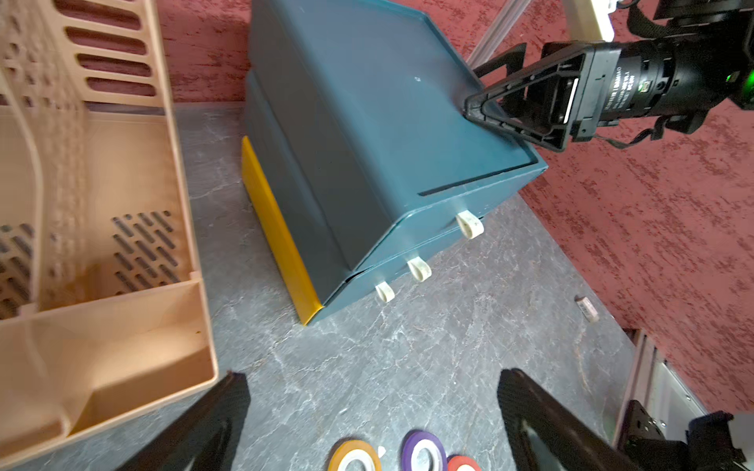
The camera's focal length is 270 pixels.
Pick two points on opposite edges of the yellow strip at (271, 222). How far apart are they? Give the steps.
Real size ≈ 20.0 cm
Endpoints: (241, 155), (313, 316)
Size in the image = √((313 − 241)² + (316 − 155)²) = 176 px
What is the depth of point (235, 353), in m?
0.26
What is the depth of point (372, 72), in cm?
19.1
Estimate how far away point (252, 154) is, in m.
0.29
